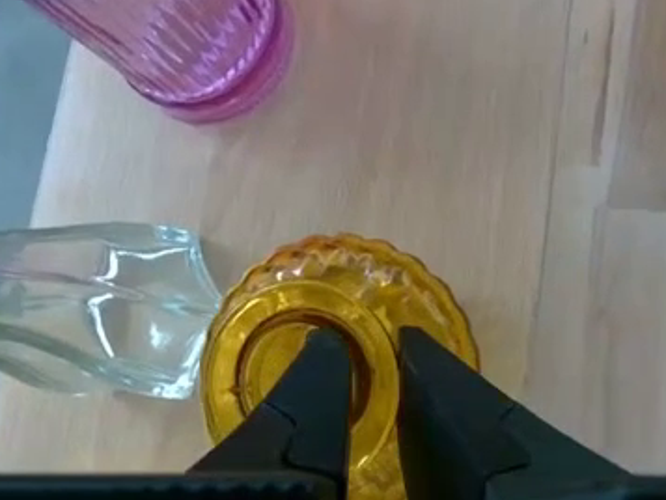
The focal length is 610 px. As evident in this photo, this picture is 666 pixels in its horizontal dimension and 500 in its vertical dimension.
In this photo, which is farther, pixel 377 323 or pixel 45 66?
pixel 45 66

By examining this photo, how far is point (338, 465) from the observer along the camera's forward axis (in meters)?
0.063

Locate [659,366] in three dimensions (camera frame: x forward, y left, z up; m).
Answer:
(0.303, -0.163, -0.058)

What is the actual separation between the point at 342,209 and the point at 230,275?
0.046 metres

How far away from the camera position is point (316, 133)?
21.4cm

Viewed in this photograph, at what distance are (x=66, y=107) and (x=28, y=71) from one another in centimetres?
152.0

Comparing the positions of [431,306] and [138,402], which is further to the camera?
[138,402]

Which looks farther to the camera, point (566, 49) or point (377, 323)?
point (566, 49)

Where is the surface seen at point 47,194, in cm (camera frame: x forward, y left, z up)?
(24.1, 11.5, 2.2)

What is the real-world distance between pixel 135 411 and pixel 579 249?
236 millimetres

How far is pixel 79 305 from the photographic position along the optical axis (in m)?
0.162

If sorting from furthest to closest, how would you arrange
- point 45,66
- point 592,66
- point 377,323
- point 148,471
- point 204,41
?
point 45,66 > point 592,66 > point 148,471 > point 204,41 > point 377,323

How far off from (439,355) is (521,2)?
0.154 m

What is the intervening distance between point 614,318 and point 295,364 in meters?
0.271

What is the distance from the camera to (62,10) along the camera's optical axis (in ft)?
0.511

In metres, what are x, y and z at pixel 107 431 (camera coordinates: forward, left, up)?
(0.216, 0.082, -0.066)

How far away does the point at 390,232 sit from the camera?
201 millimetres

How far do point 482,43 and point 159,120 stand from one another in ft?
0.401

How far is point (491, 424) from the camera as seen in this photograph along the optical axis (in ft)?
0.229

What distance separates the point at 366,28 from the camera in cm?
21.5

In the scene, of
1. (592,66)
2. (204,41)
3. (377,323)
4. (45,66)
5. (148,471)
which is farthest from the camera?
(45,66)

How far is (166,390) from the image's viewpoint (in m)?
0.208

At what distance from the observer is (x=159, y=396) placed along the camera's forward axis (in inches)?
8.38
